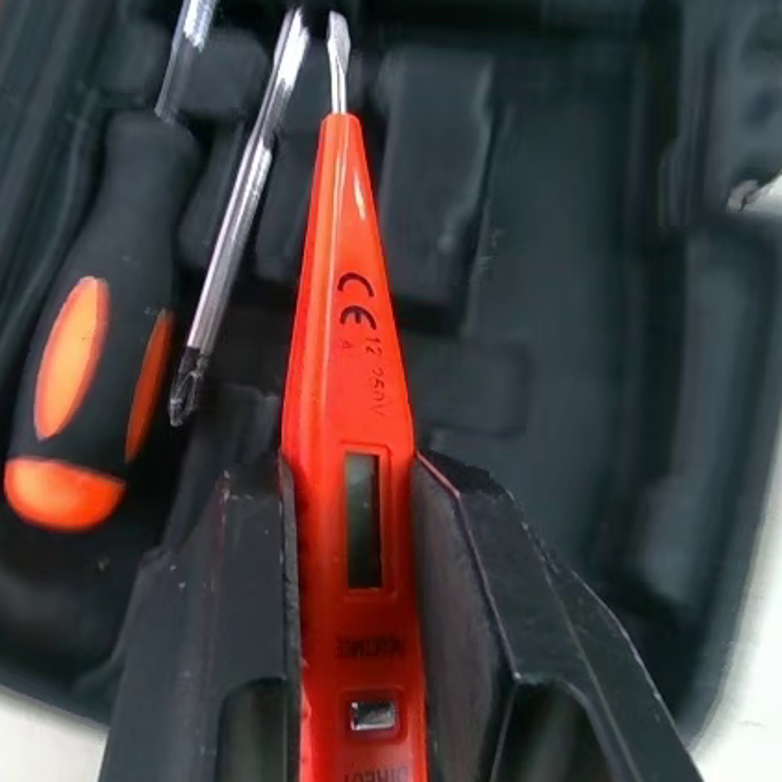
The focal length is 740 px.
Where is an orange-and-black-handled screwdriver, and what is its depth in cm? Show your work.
Position in the image: (349, 447)
Endpoints: (281, 437), (411, 432)
Size in the image = sqrt((411 - 281)**2 + (437 - 432)**2) = 130 px
Physical size ~ 1.7 cm
Distance from the camera = focal length * physical size / size in the image = 740 * 1.7 / 130 = 9.7 cm
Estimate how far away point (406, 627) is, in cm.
9.0
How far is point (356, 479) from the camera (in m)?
0.093
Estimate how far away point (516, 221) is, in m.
0.145
